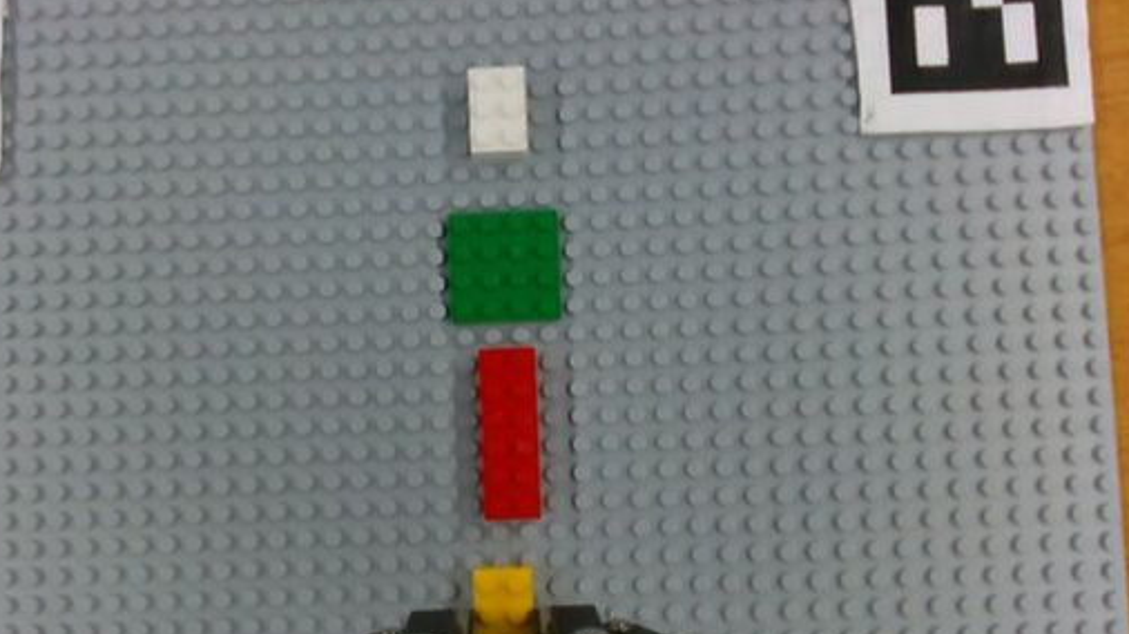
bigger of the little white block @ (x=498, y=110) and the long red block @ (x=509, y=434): The long red block
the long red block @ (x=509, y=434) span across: 0.016 m
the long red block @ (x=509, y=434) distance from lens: 0.277 m
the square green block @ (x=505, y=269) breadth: 0.032 m
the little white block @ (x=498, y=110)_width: 0.016 m
